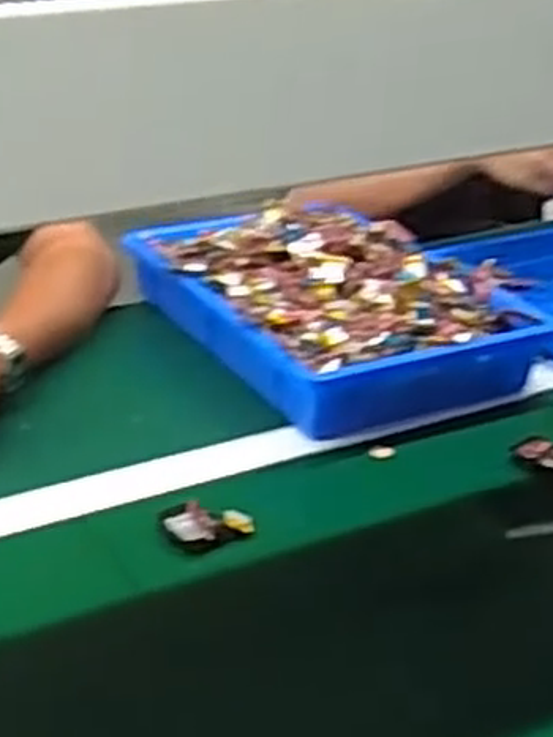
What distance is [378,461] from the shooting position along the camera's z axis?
84.2 centimetres

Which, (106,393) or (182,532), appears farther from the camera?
(106,393)

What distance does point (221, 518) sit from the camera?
736mm

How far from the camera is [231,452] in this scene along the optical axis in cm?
82.2

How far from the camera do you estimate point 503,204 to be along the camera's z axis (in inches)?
61.96

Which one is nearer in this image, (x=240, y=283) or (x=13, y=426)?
(x=13, y=426)

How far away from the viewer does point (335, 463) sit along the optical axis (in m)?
0.84

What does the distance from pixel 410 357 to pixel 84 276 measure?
0.32m

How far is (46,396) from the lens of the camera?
3.014ft

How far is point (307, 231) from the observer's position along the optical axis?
39.76 inches

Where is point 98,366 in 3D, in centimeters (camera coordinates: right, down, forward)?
(-16.1, -0.2, 97.5)

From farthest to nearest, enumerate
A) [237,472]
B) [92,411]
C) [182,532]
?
[92,411]
[237,472]
[182,532]

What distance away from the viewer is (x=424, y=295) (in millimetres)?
932

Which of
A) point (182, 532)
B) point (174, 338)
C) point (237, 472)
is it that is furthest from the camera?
point (174, 338)

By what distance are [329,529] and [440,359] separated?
18.7 centimetres

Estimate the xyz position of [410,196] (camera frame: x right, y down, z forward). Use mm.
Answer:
(138, -179, 1206)

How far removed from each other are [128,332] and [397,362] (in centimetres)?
30.6

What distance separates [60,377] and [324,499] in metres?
0.29

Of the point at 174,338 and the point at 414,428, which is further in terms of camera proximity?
the point at 174,338

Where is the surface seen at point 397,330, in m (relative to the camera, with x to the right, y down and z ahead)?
(0.095, -0.028, 0.889)

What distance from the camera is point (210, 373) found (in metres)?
0.97

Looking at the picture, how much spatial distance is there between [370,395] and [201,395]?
0.560ft

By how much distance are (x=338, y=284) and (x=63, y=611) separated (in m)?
0.44
